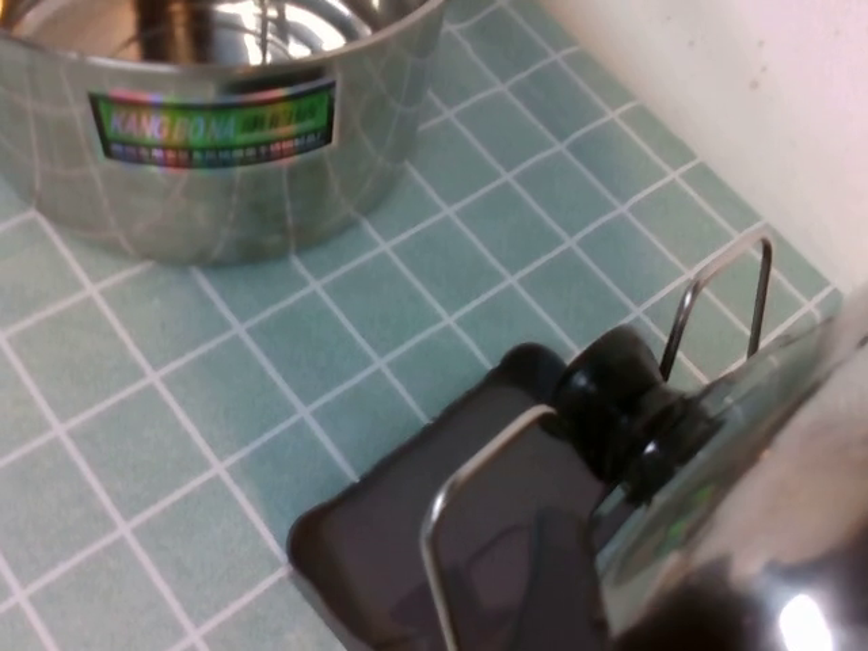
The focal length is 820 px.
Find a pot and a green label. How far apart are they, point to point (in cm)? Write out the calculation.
Pot: pixel (191, 132), depth: about 27.4 cm
Green label: pixel (275, 125), depth: about 28.2 cm
Offset in the image plane: about 2.7 cm
Depth offset = 28.2 - 27.4 = 0.8 cm
Straight-line distance = sqrt(offset in the image plane^2 + depth offset^2) = sqrt(2.7^2 + 0.8^2) = 2.8 cm
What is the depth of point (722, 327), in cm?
38.8
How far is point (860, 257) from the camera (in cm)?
41.8
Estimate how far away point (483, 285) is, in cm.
37.7
